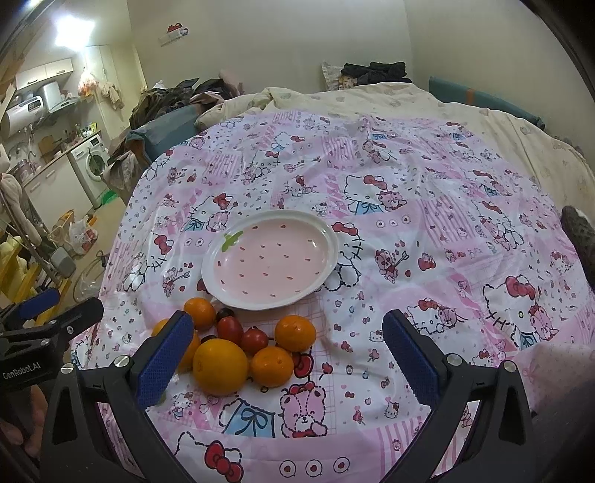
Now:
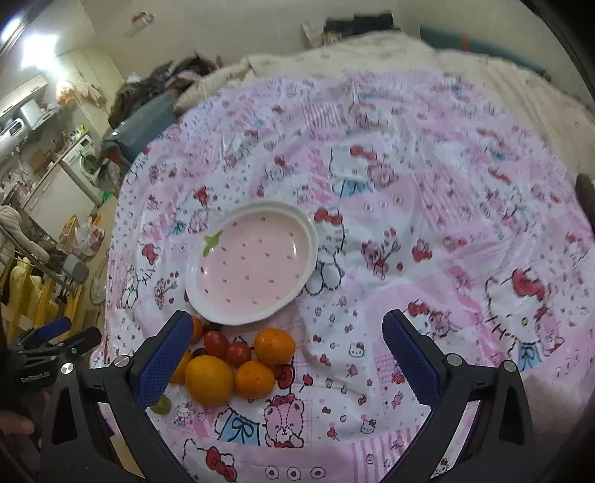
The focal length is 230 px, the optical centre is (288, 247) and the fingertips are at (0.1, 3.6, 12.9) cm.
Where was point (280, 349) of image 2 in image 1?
[304, 333]
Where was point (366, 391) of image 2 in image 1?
[389, 373]
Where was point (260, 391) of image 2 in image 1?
[278, 377]
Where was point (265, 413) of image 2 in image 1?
[282, 402]
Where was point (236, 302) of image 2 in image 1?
[253, 294]
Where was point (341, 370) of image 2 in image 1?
[363, 356]
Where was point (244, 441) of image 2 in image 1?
[255, 433]
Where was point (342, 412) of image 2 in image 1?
[366, 396]
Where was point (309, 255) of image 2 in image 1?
[329, 256]
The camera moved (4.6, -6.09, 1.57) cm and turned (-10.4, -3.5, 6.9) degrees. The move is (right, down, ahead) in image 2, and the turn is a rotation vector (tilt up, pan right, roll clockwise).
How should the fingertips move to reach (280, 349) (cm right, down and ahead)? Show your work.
In image 1: (304, 333)
Lens distortion: small
Without the rotation = (304, 333) rotated by (10.4, 3.5, -6.9) degrees = (324, 285)
Shift in y = 285 - 349 = -64 px
Pixels from centre = 285 - 247 = 38 px
Depth = (focal length · move down - pixels from centre · move ahead) / shift = (230 · (-6.09) - 38 · 1.57) / (-64) = (-1400.7 - 59.66) / (-64) = -1460.36 / (-64) = 22.8 cm
Right of the camera ≈ -0.9 cm
Down from the camera ≈ 10.9 cm
Offset = (right, down, depth) - fingertips = (-0.9, 10.9, 22.8) - (0.1, 3.6, 12.9) = (-1.0, 7.3, 9.9) cm
Between the fingers? no
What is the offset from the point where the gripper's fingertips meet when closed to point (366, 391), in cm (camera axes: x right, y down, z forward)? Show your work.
In image 1: (389, 373)
Lens distortion: too large to triangulate
Depth ≈ 17.6 cm
Right of the camera ≈ 7.3 cm
Down from the camera ≈ 13.5 cm
Offset = (right, down, depth) - fingertips = (7.3, 13.5, 17.6) - (0.1, 3.6, 12.9) = (7.2, 9.9, 4.7) cm
Between the fingers? no
